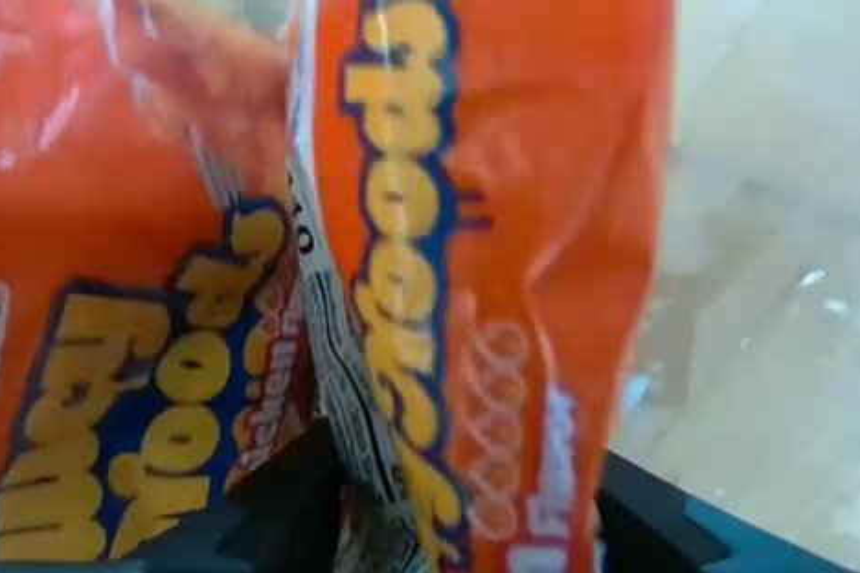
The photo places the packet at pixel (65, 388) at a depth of 7.4 cm.
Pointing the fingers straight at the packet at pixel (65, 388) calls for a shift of 4.9 cm to the left and 2.4 cm up.
